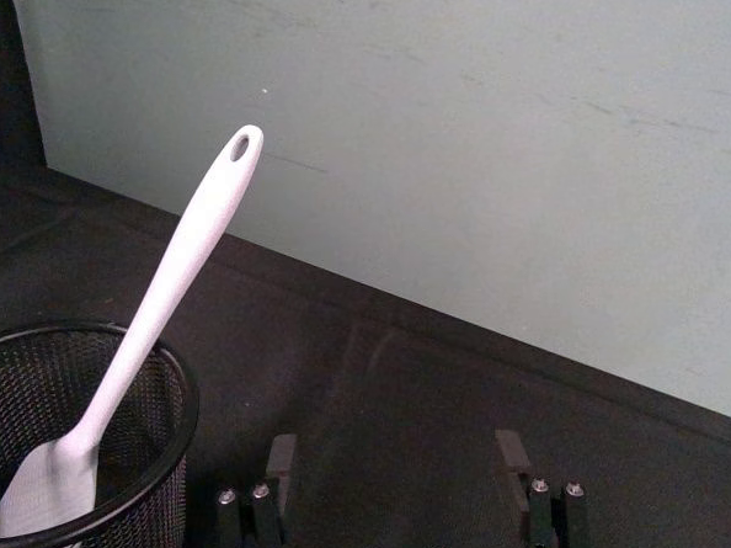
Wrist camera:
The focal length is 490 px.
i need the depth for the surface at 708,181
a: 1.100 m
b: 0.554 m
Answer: b
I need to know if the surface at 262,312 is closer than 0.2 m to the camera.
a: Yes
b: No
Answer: b
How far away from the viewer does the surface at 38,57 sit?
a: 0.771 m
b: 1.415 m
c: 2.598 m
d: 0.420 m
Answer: a
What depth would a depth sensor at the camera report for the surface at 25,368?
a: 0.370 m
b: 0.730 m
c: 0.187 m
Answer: c
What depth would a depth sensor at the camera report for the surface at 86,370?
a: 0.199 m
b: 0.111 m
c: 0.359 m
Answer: a
